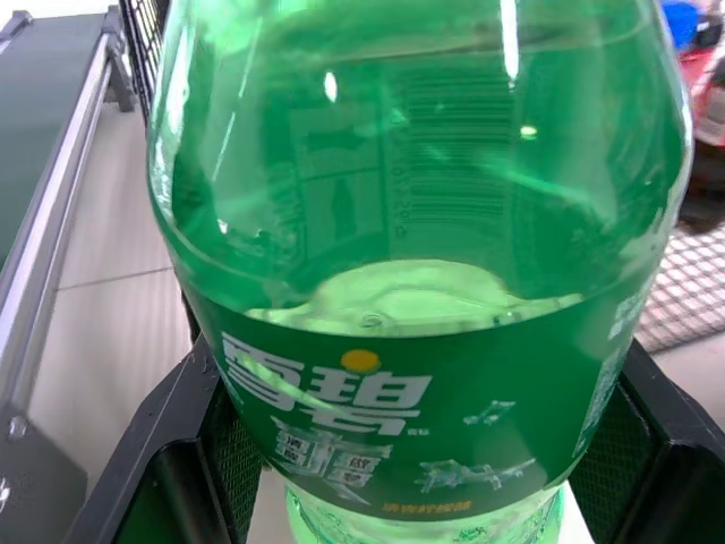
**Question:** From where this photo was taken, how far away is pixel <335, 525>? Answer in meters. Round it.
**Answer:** 0.07 m

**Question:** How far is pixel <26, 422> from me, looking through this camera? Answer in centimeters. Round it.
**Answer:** 18 cm

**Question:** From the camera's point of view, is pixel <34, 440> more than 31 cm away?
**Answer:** no

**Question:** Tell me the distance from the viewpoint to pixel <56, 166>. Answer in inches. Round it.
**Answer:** 11 in

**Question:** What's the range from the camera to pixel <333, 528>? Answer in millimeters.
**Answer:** 69 mm

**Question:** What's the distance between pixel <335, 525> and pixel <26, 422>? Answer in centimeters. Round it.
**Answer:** 17 cm

